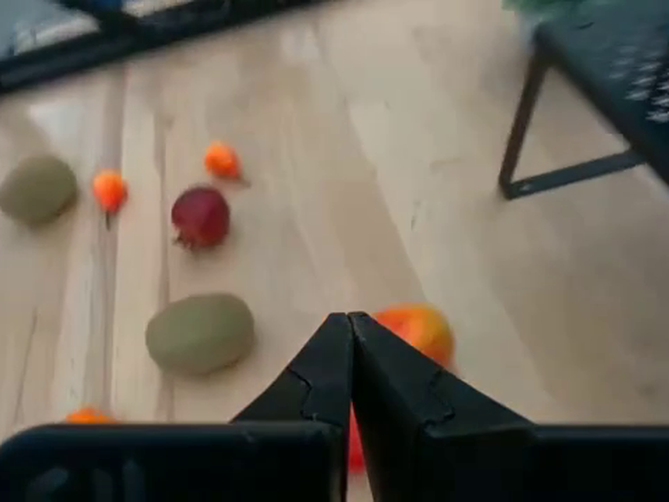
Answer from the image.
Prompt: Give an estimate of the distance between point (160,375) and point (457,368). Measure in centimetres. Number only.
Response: 20.4

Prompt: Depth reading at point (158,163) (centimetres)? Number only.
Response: 43.9

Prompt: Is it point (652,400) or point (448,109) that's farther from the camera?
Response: point (448,109)

